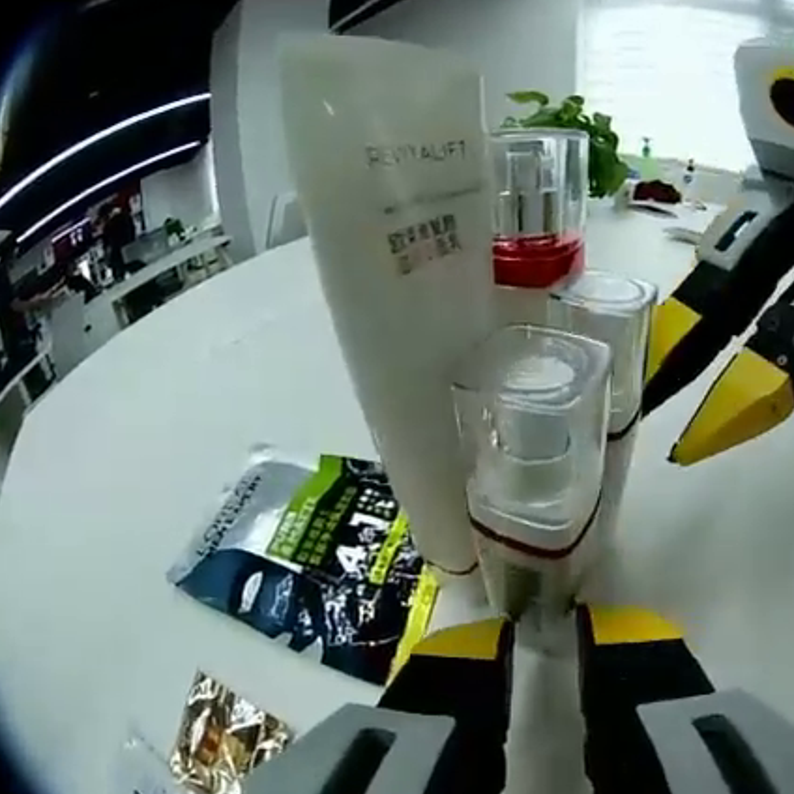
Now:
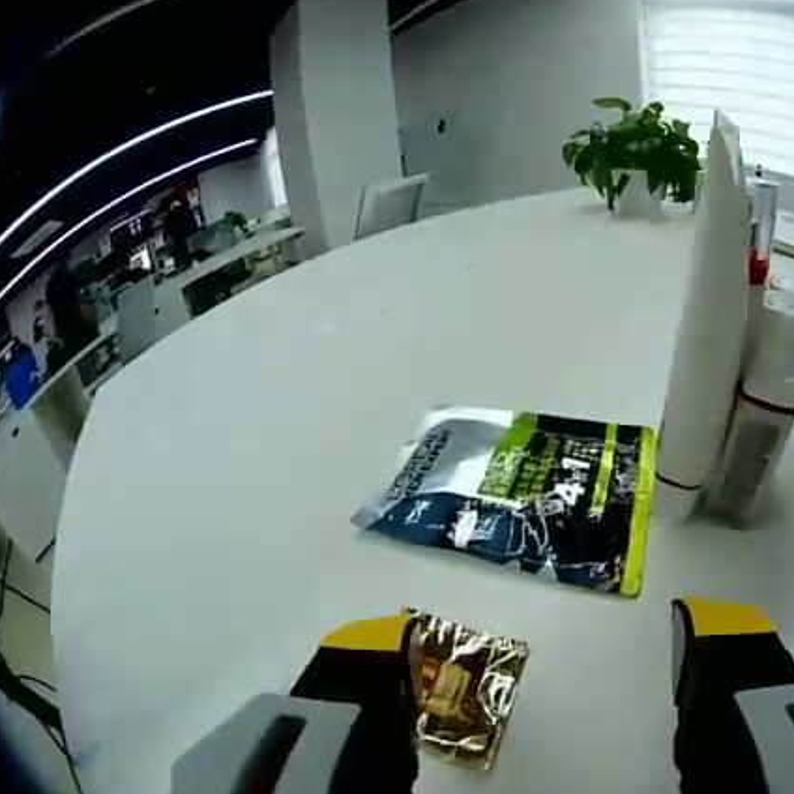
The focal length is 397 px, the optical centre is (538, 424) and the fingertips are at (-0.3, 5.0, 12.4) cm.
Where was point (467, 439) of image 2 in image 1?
[275, 486]
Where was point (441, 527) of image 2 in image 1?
[230, 589]
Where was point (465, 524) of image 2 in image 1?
[249, 588]
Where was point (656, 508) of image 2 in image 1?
[441, 582]
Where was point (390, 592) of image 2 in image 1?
[191, 657]
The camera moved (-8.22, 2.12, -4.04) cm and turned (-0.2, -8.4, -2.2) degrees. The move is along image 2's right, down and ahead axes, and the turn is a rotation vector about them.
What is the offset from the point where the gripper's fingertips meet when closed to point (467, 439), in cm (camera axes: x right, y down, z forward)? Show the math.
Same point in image 1: (275, 486)
Lens distortion: too large to triangulate
Depth ~ 25.6 cm
Right of the camera = (x - centre x) * depth / focal length = (467 - 538) * 25.6 / 397 = -4.6 cm
Down from the camera = (y - centre y) * depth / focal length = (439 - 424) * 25.6 / 397 = 1.0 cm
From the fingertips = (right, down, depth) - fingertips = (-4.6, 1.0, 25.6) - (-0.3, 5.0, 12.4) = (-4.3, -4.0, 13.2) cm
Between the fingers? no
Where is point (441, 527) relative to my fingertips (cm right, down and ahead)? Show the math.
Same point in image 1: (230, 589)
Lens distortion: too large to triangulate
Depth ~ 20.3 cm
Right of the camera ~ -5.2 cm
Down from the camera ~ 5.5 cm
From the fingertips = (right, down, depth) - fingertips = (-5.2, 5.5, 20.3) - (-0.3, 5.0, 12.4) = (-4.9, 0.5, 7.9) cm
Between the fingers? no
